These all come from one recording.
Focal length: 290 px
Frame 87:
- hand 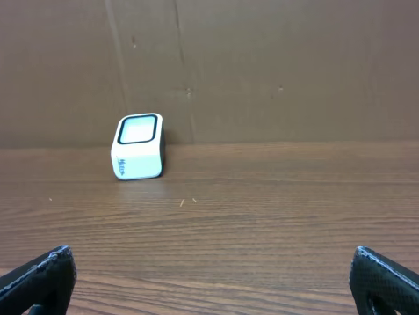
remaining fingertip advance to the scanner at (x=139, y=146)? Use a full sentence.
The approach depth from the fingertips to the scanner at (x=139, y=146) is about 40.4 centimetres.

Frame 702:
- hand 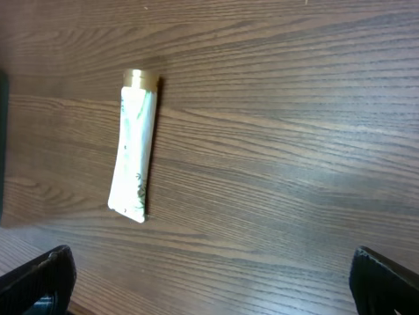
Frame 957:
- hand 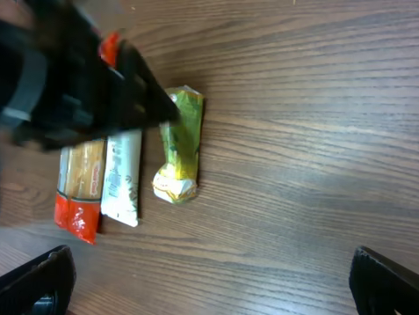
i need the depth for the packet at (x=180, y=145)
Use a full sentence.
The photo places the packet at (x=180, y=145) at a depth of 33.6 centimetres.

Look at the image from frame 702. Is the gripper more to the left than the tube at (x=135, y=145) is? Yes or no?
no

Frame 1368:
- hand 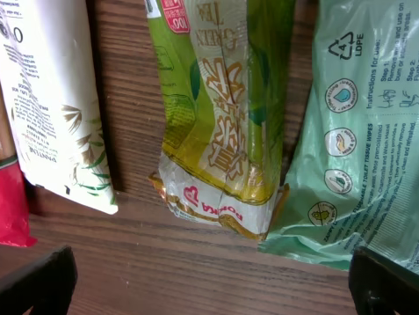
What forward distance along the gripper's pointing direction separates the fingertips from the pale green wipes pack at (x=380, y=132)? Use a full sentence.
The pale green wipes pack at (x=380, y=132) lies ahead of the gripper tips, along the gripper axis, by 2.9 centimetres.

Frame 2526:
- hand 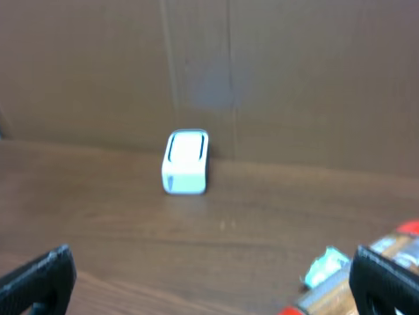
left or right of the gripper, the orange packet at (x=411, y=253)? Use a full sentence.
To reach the orange packet at (x=411, y=253), the hand has to go right.

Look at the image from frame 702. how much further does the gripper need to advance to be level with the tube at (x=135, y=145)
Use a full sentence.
The remaining forward travel before the fingers are even with the tube at (x=135, y=145) is 29.2 centimetres.

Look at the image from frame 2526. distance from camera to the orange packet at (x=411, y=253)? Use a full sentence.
Along the camera's viewing axis, the orange packet at (x=411, y=253) is 33.3 centimetres out.

